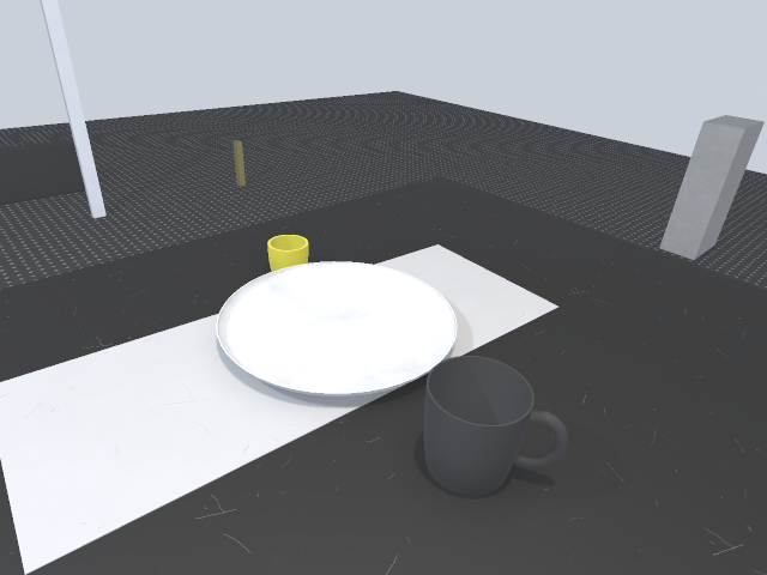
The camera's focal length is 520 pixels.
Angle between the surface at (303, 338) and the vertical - 90 degrees
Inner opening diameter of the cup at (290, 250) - 50 millimetres
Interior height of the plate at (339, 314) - 18 millimetres
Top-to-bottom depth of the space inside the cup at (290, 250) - 32 millimetres
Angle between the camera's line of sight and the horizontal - 30 degrees
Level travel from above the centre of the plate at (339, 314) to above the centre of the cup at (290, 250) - 172 millimetres
